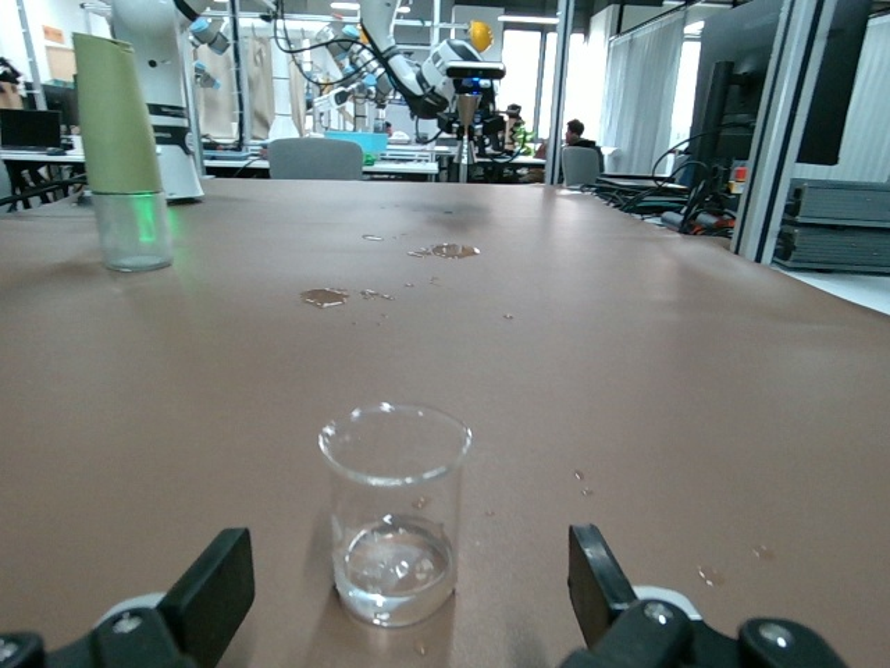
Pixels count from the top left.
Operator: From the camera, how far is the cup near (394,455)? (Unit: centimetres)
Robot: The camera is 18.3 cm from the cup near (394,455).
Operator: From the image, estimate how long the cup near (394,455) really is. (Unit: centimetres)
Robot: Probably 7.4 cm.
